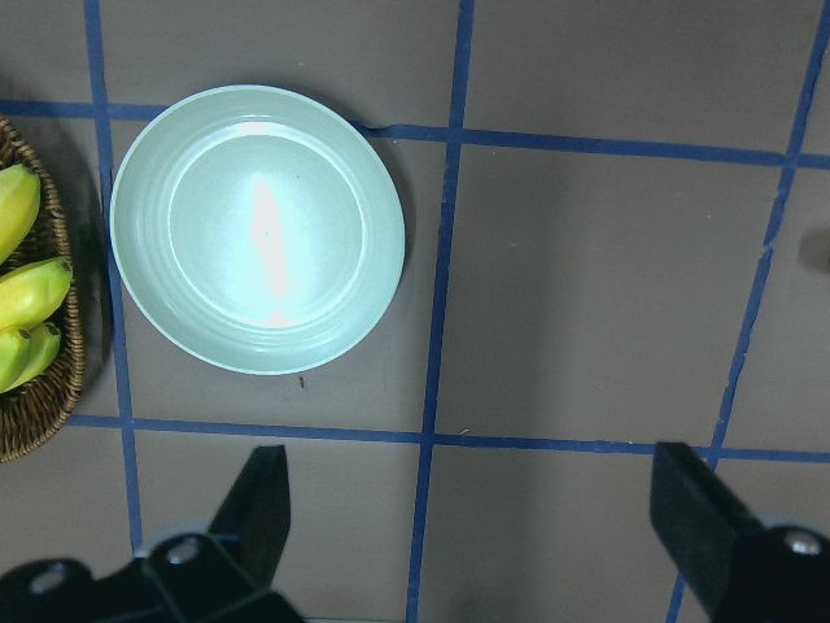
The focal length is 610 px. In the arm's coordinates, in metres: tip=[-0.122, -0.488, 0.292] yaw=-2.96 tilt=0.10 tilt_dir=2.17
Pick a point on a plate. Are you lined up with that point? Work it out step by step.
Plate: pixel (257, 219)
Going straight down, the gripper lands at: (433, 244)
Gap right in the picture ≈ -0.122 m
Gap up in the picture ≈ 0.020 m
Picture right, in the arm's axes = (cos(yaw), sin(yaw)) = (cos(-2.96), sin(-2.96)) = (-0.984, -0.181)
Picture up, in the arm's axes = (-sin(yaw), cos(yaw)) = (0.181, -0.984)
Move = gap right × picture right + gap up × picture up = -0.122 × (-0.984, -0.181) + 0.020 × (0.181, -0.984) = (0.124, 0.002) m
New position = tip + move = (-0.122, -0.488) + (0.124, 0.002) = (0.002, -0.486) m
Distance to move = √(0.124² + 0.002²) = 0.124 m
Lined up (within 0.02 m)? 0.124 ≥ 0.02, so no
